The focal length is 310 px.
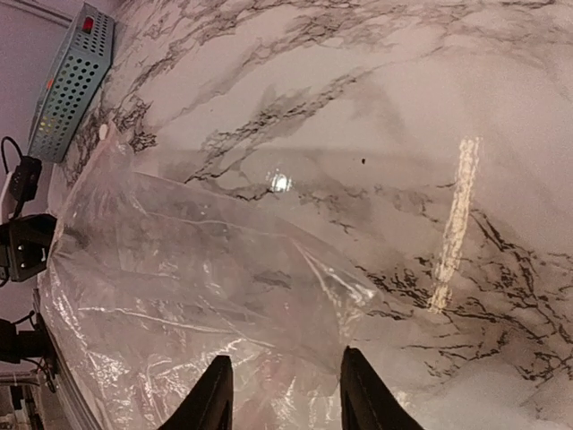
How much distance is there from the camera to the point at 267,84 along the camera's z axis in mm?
186

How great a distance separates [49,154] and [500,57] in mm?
689

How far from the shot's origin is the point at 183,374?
19.8cm

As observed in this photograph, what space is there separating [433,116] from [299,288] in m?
0.105

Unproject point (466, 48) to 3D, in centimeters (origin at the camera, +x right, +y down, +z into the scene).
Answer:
(8.8, -7.7, 11.2)

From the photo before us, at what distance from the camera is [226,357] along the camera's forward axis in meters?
0.090

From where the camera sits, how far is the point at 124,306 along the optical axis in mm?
253

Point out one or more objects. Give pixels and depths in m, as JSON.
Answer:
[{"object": "bag", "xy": [179, 296], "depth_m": 0.207}]

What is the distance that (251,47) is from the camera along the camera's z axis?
0.202 metres

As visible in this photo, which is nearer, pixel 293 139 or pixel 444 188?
pixel 444 188

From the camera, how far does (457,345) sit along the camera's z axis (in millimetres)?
103

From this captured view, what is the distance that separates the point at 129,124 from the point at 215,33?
0.492 ft

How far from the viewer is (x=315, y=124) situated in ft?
0.524

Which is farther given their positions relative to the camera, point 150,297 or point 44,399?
point 44,399

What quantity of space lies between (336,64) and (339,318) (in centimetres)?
13.3

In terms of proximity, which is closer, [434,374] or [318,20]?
[434,374]

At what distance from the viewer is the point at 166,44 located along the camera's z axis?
0.295 meters

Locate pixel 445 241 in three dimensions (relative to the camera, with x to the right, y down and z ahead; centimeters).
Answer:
(6.8, 1.2, 11.3)
